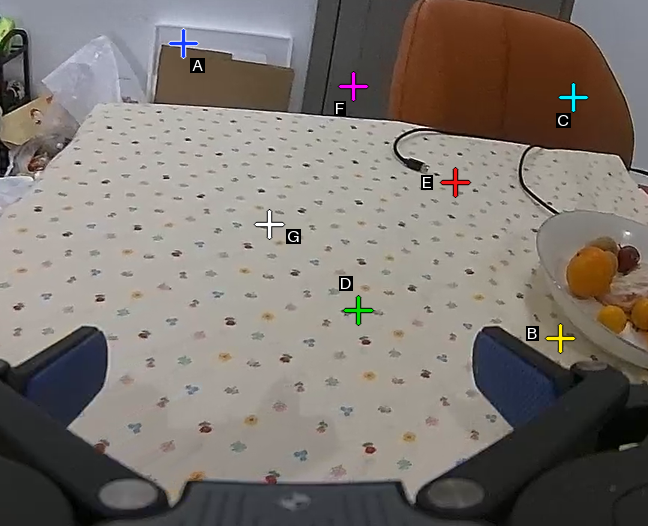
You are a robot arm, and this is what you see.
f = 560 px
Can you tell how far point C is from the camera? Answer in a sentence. The depth at point C is 83.3cm.
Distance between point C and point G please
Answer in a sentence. In the real scene, point C and point G are separated by 63.7cm, point to point.
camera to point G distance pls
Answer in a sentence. The distance from the camera to point G is 46.2cm.
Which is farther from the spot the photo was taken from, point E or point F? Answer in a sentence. Looking at point E and point F, the one further back is point F.
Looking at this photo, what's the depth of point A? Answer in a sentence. From where the picture was taken, point A is about 168.3cm away.
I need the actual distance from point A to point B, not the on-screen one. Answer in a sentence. The actual distance between point A and point B is close to 163.0cm.
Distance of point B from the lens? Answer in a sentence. As far as I can tell, point B is 39.5cm from the camera.
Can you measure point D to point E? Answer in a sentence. Between point D and point E, the distance is 25.0cm.
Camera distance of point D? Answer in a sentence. The camera sees point D at a depth of 39.2cm.
